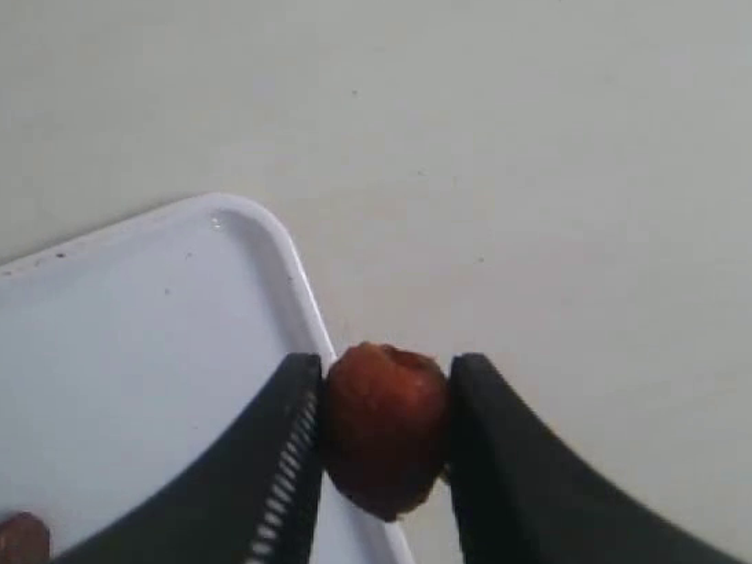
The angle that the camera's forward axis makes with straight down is 8°.
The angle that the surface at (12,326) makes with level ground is 0°.
